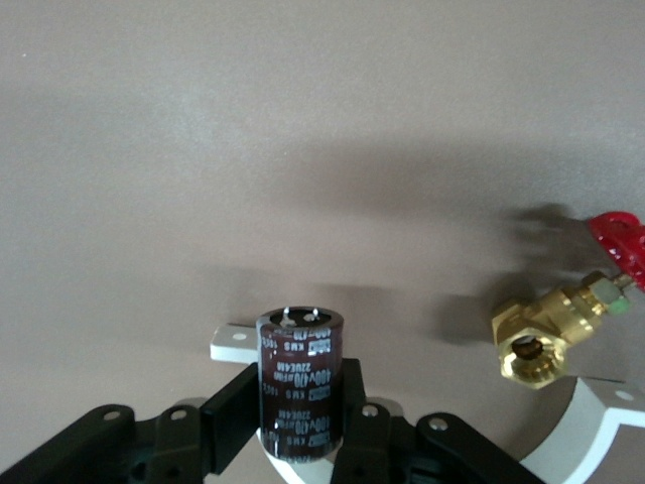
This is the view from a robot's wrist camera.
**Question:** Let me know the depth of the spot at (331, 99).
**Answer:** Maybe 0.169 metres.

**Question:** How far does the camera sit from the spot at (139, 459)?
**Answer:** I'd say 0.102 metres.

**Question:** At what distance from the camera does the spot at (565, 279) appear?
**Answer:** 0.177 metres or so.

